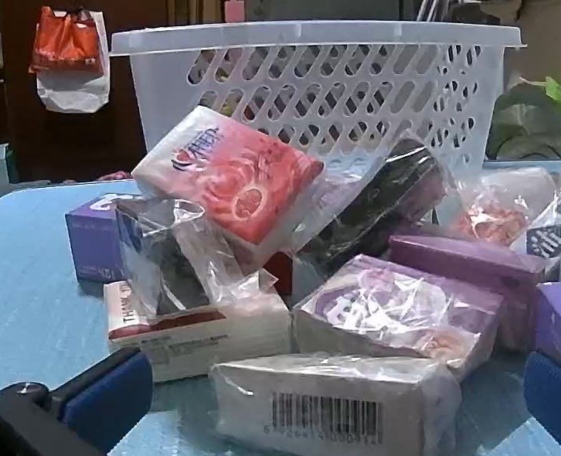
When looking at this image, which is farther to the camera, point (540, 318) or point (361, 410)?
point (540, 318)

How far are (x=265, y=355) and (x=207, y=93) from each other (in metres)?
0.186

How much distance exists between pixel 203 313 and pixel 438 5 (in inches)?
73.28

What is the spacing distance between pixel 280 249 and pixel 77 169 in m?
2.391

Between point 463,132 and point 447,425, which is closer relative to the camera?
point 447,425

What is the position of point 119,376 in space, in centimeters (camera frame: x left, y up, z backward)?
(3.6, -3.2, -12.0)

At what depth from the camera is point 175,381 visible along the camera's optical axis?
8.79 inches

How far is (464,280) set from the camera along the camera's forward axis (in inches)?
8.94

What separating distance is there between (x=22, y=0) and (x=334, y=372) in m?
2.558

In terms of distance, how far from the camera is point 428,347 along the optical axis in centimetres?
19.2

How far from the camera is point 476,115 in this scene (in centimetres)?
39.1

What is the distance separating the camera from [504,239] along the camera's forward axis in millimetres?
276

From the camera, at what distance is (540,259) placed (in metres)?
0.234

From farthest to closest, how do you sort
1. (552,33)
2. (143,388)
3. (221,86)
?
(552,33) → (221,86) → (143,388)

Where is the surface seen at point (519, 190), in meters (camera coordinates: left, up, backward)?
(-0.139, 0.022, -0.316)

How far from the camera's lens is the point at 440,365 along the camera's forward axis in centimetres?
17.4

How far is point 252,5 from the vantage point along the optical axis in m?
2.573

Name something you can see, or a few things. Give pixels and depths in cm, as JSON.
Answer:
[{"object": "red-and-white tissue pack", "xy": [229, 180], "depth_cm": 25.7}, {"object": "white barcoded pack", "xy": [338, 412], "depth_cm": 16.8}, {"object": "white lattice basket", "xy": [322, 83], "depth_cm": 35.9}]
